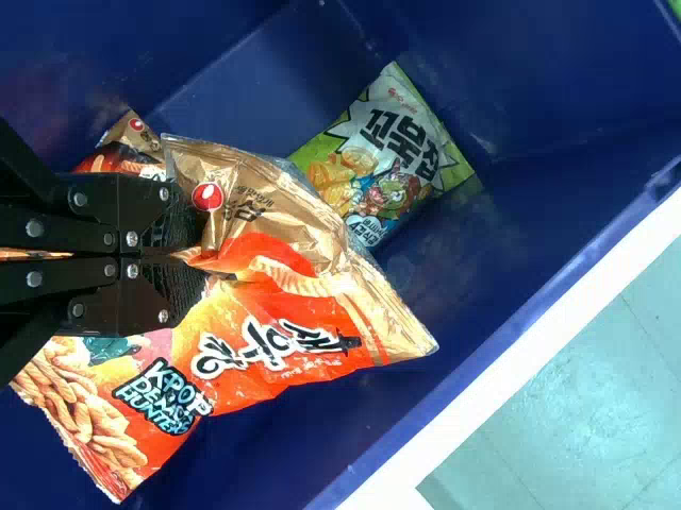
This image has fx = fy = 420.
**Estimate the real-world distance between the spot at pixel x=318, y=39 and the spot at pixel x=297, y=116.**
5.3cm

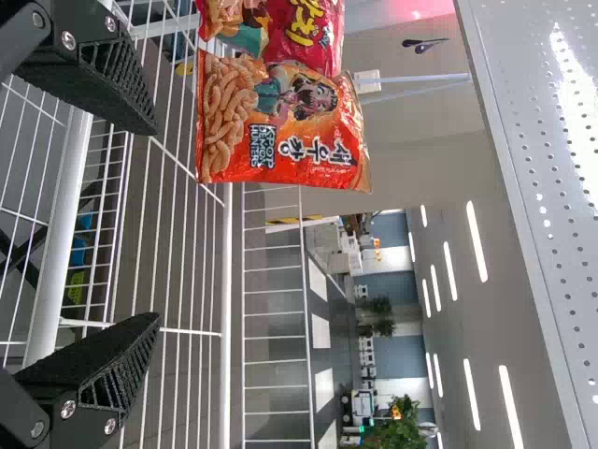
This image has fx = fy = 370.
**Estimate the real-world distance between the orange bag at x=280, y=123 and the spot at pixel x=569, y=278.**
35.8cm

